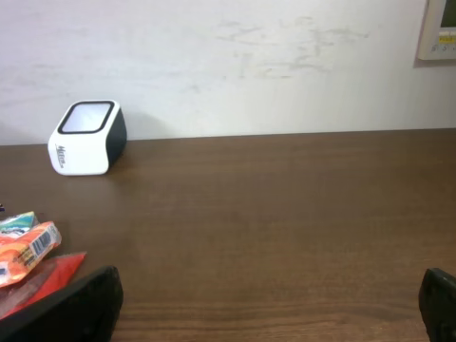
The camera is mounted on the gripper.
depth at the barcode strip at (40, 243) (inches): 11.1
the orange packet at (7, 256) forward offset from the gripper tips along the gripper's pointing direction (inches): 4.8
L/R of the barcode strip at (40, 243) w.r.t. gripper: left
